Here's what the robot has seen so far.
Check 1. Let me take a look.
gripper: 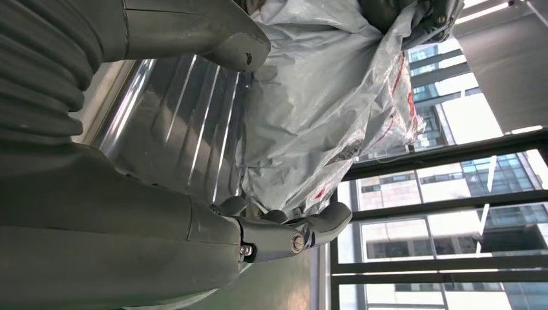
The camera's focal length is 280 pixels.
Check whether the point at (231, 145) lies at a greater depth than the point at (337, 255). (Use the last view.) no
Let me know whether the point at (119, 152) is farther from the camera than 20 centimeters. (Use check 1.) yes
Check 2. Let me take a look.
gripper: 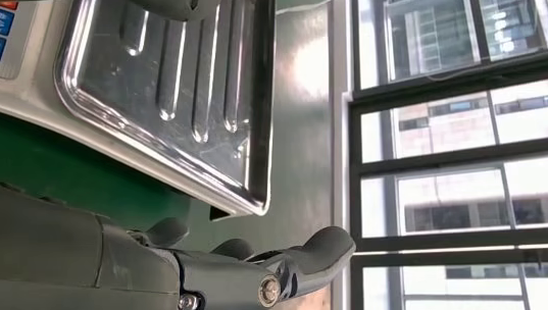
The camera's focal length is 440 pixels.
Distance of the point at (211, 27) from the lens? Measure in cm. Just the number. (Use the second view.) 40.1
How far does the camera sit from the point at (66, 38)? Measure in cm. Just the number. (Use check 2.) 24.6
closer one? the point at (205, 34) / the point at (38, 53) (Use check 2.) point at (38, 53)
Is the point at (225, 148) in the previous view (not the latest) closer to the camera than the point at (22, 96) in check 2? no
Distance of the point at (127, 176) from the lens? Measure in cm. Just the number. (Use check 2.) 38.5
